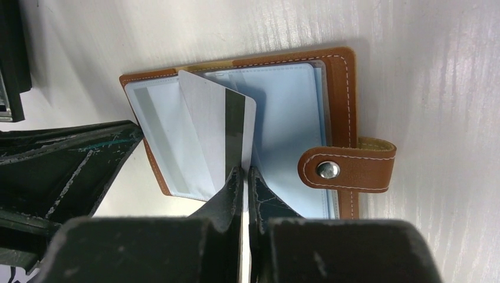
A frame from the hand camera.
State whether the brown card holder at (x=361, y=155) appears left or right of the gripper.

right

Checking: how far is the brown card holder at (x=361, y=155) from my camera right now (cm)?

11.3

